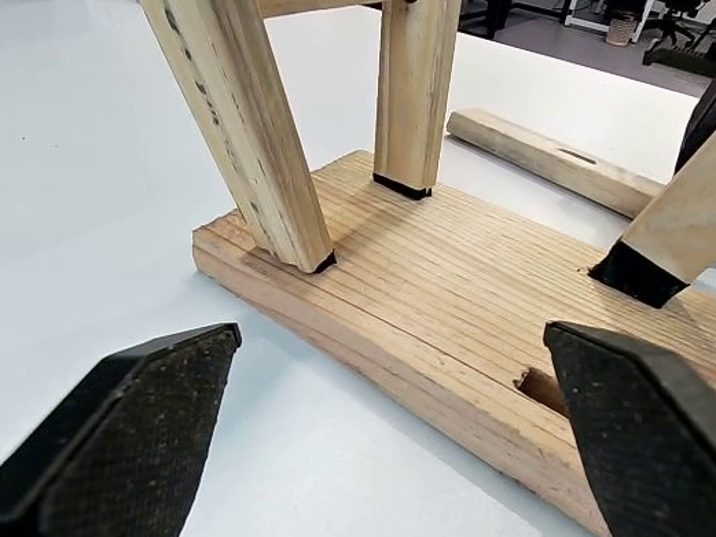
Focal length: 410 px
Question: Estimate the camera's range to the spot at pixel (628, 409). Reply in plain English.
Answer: Roughly 6.3 centimetres from the viewpoint.

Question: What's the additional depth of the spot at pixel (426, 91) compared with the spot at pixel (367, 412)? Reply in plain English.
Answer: It's 6.3 centimetres farther away.

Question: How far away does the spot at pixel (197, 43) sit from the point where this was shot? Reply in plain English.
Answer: Its depth is about 13.9 centimetres.

